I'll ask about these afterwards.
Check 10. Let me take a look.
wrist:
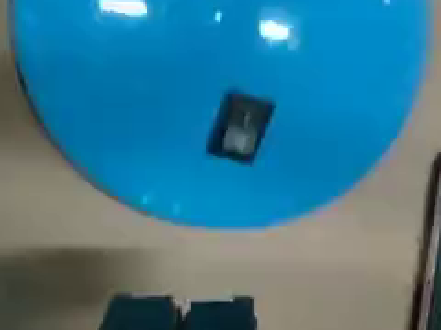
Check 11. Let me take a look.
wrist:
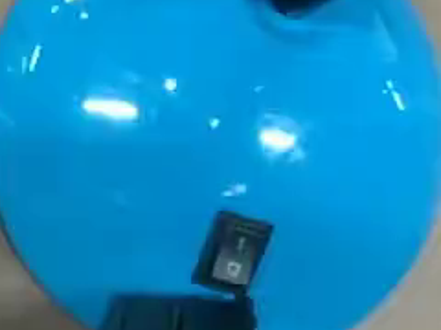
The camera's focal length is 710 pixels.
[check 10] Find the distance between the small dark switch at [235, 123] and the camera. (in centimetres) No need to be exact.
20 cm.
